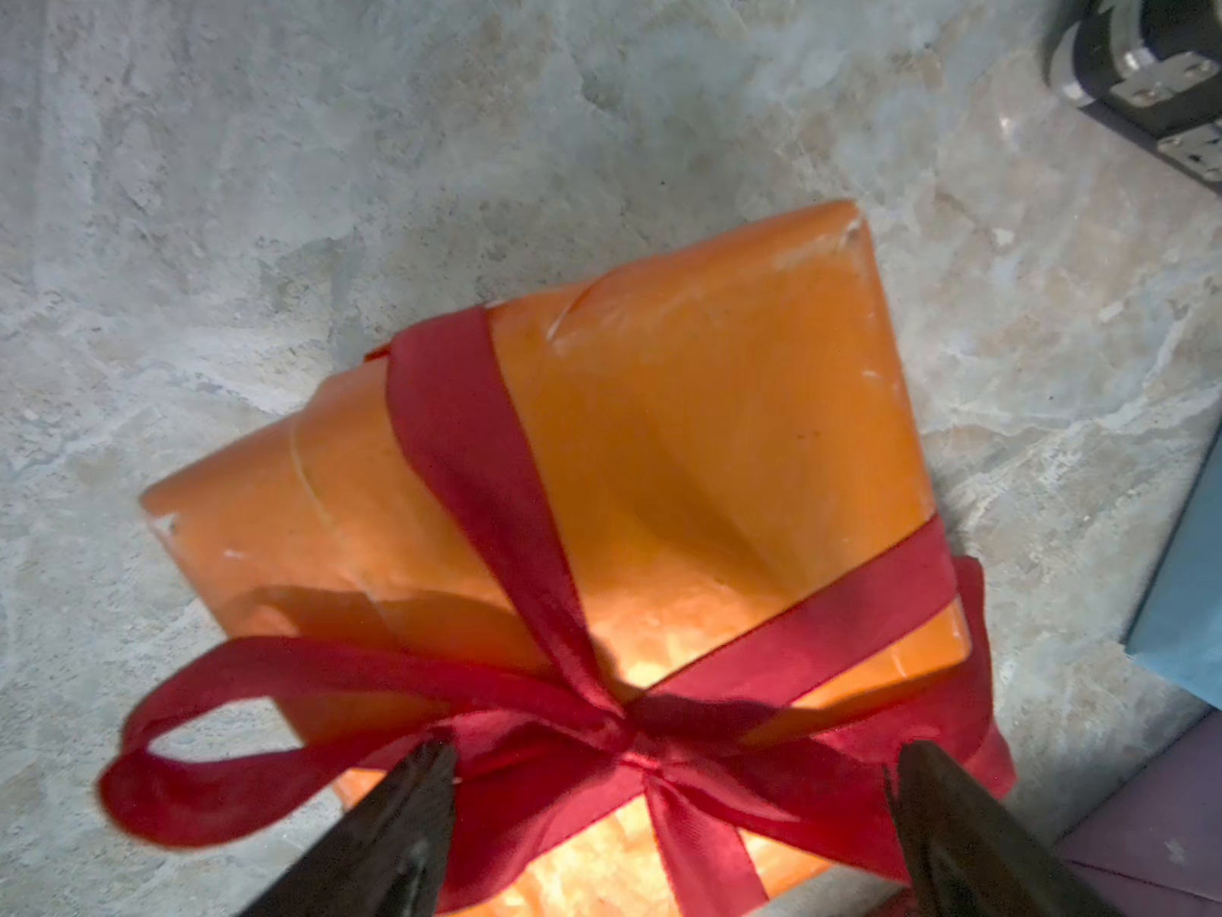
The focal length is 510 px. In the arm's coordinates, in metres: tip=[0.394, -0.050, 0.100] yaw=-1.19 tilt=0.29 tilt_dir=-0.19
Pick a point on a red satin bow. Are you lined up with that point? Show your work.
Red satin bow: at (586, 717)
Where the gripper would land: (667, 730)
Offset right in the picture ≈ -0.016 m
Offset up in the picture ≈ 0.006 m
Picture right, in the arm's axes = (cos(yaw), sin(yaw)) = (cos(-1.19), sin(-1.19)) = (0.372, -0.928)
Picture up, in the arm's axes = (-sin(yaw), cos(yaw)) = (0.928, 0.372)
Move = offset right × picture right + offset up × picture up = -0.016 × (0.372, -0.928) + 0.006 × (0.928, 0.372) = (0.000, 0.017) m
Goal = tip + move = (0.394, -0.050) + (0.000, 0.017) = (0.394, -0.033) m
Distance to move = √(0.000² + 0.017²) = 0.017 m
Lined up (within 0.02 m)? 0.017 < 0.02, so yes
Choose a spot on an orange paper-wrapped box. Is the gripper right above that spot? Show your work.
Orange paper-wrapped box: at (709, 443)
Where the gripper would land: (667, 730)
Offset right in the picture ≈ 0.009 m
Offset up in the picture ≈ 0.052 m
Picture right, in the arm's axes = (cos(yaw), sin(yaw)) = (cos(-1.19), sin(-1.19)) = (0.372, -0.928)
Picture up, in the arm's axes = (-sin(yaw), cos(yaw)) = (0.928, 0.372)
Move = offset right × picture right + offset up × picture up = 0.009 × (0.372, -0.928) + 0.052 × (0.928, 0.372) = (0.052, 0.011) m
Goal = tip + move = (0.394, -0.050) + (0.052, 0.011) = (0.446, -0.039) m
Distance to move = √(0.052² + 0.011²) = 0.053 m
Lined up (within 0.02 m)? 0.053 ≥ 0.02, so no
